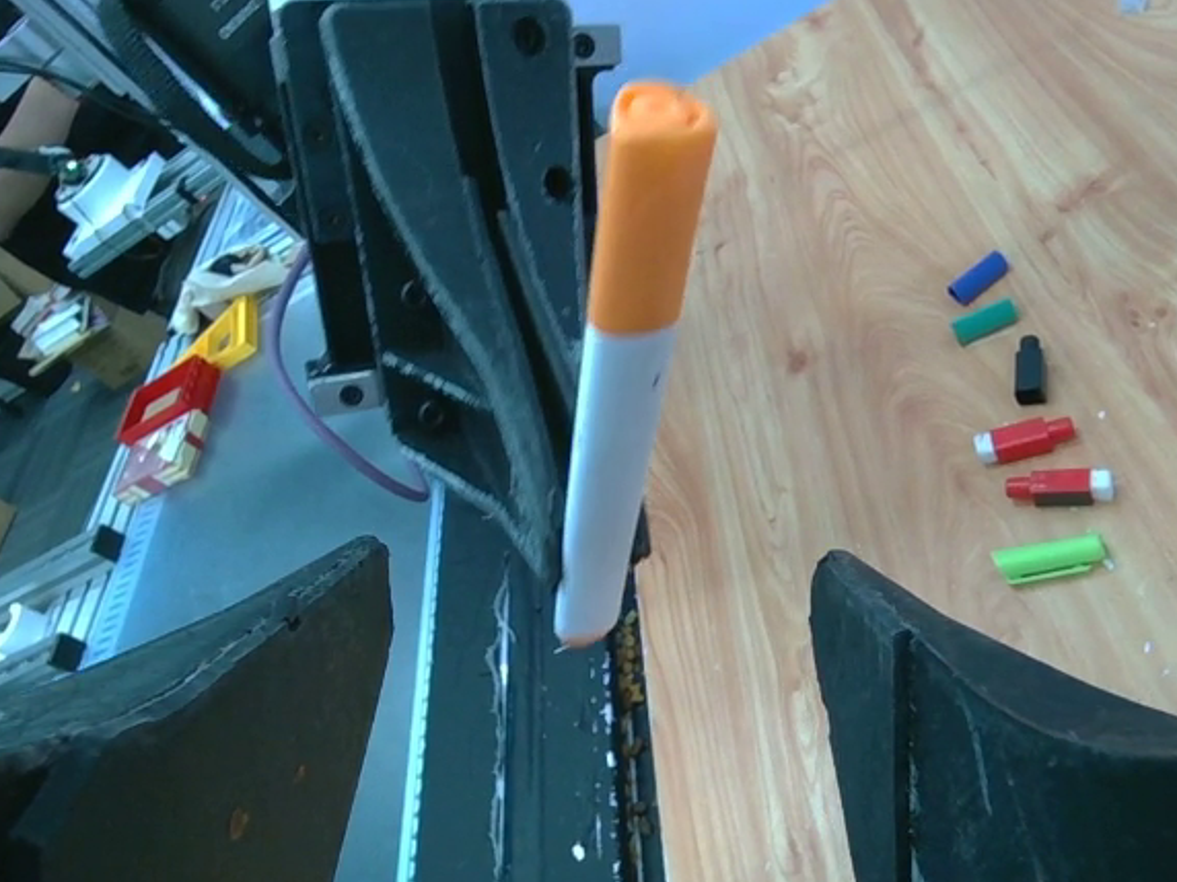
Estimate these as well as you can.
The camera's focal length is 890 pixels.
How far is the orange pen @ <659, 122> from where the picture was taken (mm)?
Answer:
94 millimeters.
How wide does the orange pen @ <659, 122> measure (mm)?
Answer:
12 millimeters.
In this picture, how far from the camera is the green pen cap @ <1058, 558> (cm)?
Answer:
35 centimeters.
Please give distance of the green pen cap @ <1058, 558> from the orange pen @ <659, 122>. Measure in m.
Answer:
0.31 meters.
